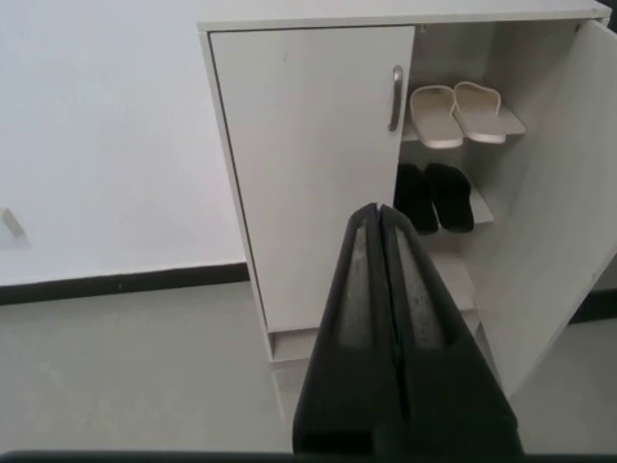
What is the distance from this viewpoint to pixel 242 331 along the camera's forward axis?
1203 mm

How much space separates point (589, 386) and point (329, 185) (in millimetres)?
918

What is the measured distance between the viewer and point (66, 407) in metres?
1.079

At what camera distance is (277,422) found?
102.9 cm

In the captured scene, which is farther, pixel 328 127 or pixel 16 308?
pixel 16 308

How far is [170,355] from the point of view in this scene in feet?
3.811

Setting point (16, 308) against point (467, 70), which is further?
point (16, 308)

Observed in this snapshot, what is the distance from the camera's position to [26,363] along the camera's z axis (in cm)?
116.5

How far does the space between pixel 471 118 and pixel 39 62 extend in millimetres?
831

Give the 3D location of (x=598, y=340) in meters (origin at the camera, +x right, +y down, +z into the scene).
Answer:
(0.831, 0.312, 1.132)

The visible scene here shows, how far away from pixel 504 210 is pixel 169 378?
0.926 m

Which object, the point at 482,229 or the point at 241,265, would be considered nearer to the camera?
the point at 482,229

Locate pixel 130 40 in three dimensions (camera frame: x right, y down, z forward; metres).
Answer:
(-0.340, -0.366, 0.837)

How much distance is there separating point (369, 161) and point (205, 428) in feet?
2.499

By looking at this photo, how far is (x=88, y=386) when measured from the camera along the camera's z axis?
1112 mm

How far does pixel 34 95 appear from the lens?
89.6cm

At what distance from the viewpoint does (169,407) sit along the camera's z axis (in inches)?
42.03

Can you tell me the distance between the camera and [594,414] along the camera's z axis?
39.20 inches

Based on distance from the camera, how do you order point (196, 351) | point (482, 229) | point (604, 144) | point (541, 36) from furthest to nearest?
1. point (196, 351)
2. point (482, 229)
3. point (541, 36)
4. point (604, 144)

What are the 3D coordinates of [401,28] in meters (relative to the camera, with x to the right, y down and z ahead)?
(0.124, -0.271, 0.554)

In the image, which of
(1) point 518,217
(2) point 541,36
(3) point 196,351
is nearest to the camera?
(2) point 541,36

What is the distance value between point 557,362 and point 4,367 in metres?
1.479

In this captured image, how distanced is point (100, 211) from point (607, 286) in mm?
1321
